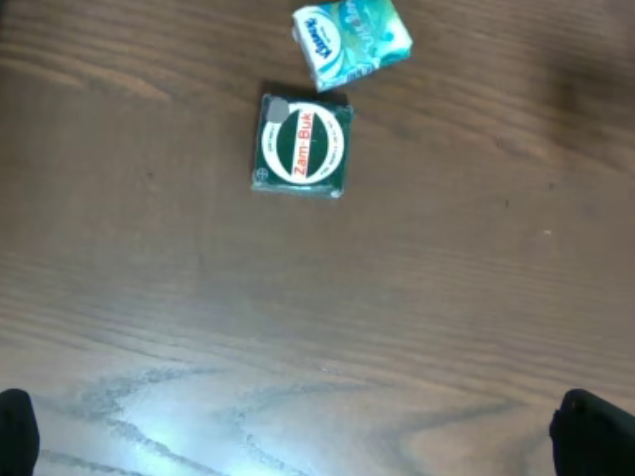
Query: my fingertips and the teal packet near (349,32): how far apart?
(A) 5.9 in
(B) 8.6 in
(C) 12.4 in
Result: (C) 12.4 in
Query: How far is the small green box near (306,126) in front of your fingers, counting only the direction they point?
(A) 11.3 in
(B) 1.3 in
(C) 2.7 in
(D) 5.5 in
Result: (A) 11.3 in
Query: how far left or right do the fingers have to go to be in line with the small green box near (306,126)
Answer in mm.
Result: right 11 mm
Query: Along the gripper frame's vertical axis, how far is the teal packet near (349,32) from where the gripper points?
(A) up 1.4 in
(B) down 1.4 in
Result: (A) up 1.4 in
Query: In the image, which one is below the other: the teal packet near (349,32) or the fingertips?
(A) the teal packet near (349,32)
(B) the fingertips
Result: (B) the fingertips
